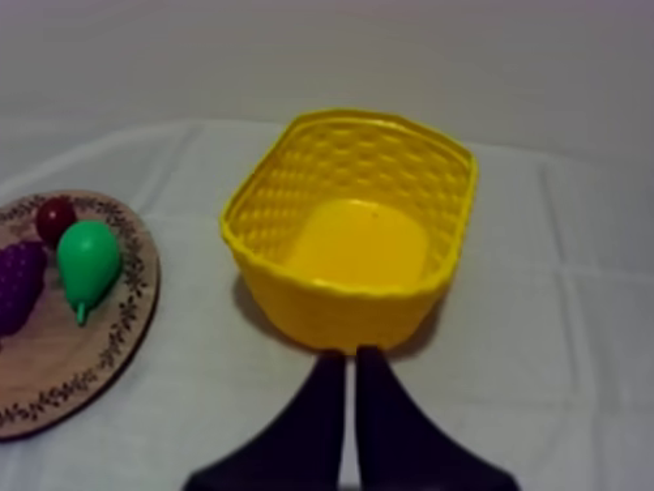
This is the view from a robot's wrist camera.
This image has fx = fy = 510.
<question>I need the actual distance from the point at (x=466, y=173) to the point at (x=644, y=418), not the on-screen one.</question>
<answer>0.281 m</answer>
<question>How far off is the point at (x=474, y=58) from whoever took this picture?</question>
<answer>0.572 m</answer>
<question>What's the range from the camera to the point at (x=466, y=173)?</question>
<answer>0.452 m</answer>
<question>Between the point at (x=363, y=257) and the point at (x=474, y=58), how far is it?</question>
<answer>0.292 m</answer>
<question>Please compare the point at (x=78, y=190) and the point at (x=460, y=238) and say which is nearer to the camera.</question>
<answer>The point at (x=460, y=238)</answer>
